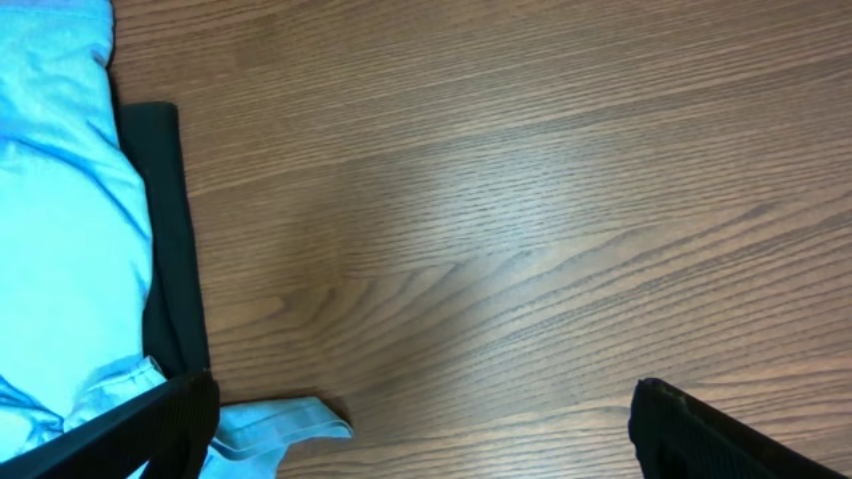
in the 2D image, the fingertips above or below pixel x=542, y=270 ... below
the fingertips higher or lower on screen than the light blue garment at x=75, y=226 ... lower
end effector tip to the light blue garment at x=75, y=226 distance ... 0.32 m
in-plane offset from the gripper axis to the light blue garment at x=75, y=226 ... left: 0.25 m; down: 0.05 m
